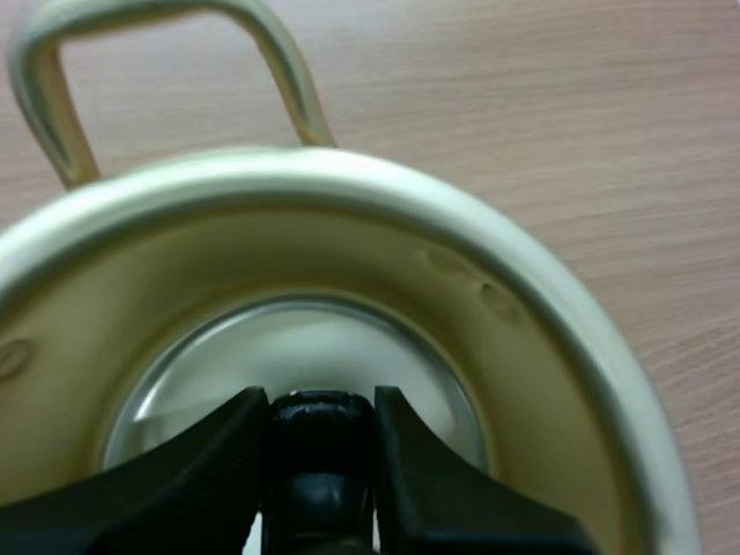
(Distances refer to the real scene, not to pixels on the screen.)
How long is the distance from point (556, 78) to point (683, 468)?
0.508 feet

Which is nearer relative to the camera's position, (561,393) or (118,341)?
(561,393)

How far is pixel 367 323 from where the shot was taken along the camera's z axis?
15.5 centimetres

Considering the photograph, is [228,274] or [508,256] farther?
[228,274]

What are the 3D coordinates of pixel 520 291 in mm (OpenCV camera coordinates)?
(32, 2, 97)

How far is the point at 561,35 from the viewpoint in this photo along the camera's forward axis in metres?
0.186

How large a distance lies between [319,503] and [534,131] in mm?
154

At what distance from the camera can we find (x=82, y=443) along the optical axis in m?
0.129

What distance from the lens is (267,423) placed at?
0.110 metres

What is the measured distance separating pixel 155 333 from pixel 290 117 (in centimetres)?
9.3

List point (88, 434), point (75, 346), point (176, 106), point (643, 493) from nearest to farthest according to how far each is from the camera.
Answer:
point (643, 493)
point (75, 346)
point (88, 434)
point (176, 106)

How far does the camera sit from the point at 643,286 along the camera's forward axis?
0.551 ft

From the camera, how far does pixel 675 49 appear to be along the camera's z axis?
0.620 ft

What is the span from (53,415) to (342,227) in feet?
0.296

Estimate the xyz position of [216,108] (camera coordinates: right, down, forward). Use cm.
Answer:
(-5.9, -6.6, 17.0)

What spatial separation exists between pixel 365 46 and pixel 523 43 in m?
0.065

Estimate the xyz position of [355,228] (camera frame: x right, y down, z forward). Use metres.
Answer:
(-0.004, -0.013, 0.105)

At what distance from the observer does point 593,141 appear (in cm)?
17.8

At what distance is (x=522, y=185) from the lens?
6.78 inches

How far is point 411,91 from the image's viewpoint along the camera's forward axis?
0.176 meters

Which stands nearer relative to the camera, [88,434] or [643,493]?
[643,493]

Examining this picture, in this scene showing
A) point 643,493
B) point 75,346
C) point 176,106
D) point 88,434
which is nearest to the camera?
point 643,493
